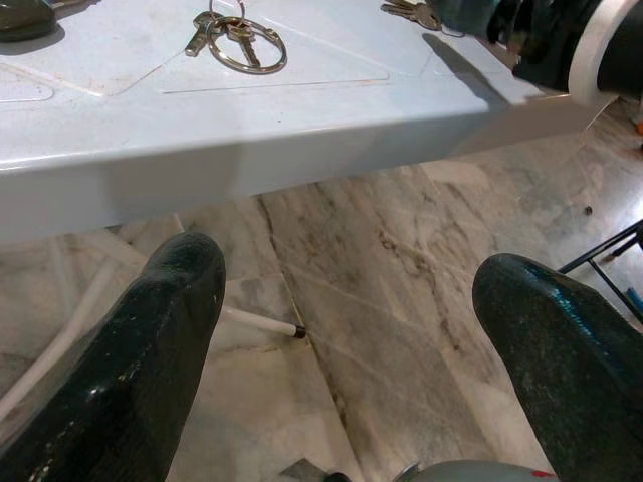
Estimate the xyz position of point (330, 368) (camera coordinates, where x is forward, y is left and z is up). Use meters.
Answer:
(0.880, -0.009, -0.271)

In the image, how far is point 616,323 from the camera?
0.218 ft

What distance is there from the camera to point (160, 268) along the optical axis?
0.079 metres

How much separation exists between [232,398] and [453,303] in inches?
23.51

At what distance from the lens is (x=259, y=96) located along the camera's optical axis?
19.3 cm

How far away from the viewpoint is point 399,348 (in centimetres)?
94.7

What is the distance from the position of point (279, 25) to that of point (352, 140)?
0.098 meters

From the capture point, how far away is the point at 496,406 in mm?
947

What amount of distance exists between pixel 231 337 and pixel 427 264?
1.814ft

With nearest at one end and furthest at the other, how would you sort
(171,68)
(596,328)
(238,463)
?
(596,328)
(171,68)
(238,463)

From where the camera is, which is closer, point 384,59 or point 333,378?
point 384,59

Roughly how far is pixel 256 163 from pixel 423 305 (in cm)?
91.5

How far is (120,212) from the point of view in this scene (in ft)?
0.522

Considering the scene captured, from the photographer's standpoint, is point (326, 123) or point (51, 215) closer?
point (51, 215)

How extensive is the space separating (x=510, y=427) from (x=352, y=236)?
1.912 feet

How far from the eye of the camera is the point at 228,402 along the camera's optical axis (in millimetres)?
807

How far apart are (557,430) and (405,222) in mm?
1114

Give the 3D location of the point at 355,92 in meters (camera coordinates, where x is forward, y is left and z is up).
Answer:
(0.215, -0.016, 0.079)

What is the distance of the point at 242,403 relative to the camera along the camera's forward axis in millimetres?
811

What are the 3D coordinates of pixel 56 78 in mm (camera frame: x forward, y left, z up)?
(165, 110, 67)

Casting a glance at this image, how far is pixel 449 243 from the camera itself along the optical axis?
117.6 cm

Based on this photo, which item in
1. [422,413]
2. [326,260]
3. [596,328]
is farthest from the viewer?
[326,260]

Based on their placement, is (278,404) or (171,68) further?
(278,404)
